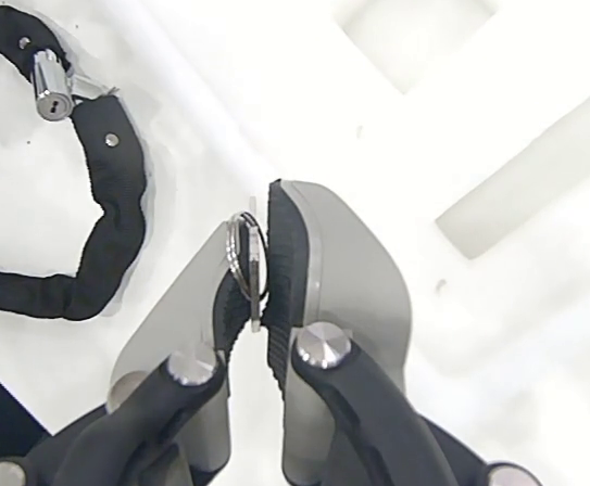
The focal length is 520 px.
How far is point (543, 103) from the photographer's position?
0.653 ft

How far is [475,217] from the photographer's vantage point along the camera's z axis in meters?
0.214

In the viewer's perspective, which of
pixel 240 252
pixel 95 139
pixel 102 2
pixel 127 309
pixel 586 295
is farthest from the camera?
pixel 127 309

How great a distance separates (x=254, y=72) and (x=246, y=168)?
4.4 cm

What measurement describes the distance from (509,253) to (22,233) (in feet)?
0.969

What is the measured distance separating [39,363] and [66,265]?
75 millimetres

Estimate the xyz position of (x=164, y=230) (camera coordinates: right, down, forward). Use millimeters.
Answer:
(-77, -8, 300)

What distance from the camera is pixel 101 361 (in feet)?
1.077

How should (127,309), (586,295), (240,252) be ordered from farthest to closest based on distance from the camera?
1. (127,309)
2. (586,295)
3. (240,252)

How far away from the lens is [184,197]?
293mm

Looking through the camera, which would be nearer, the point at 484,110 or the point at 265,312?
the point at 265,312

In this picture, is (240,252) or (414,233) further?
(414,233)

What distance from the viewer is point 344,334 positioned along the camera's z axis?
0.284 feet

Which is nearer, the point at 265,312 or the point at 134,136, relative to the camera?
the point at 265,312

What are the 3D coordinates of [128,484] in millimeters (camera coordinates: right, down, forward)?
(-22, 32, 69)

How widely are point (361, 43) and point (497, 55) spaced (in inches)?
2.22

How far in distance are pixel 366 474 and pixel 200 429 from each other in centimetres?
2.7

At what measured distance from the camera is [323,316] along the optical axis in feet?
0.303

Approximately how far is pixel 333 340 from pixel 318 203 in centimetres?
3.5

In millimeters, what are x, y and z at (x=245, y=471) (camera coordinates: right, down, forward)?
(-30, 131, 303)

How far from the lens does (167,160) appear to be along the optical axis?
0.962 ft

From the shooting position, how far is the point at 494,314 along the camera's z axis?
213 mm

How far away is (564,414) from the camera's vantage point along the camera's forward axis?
23.4 cm
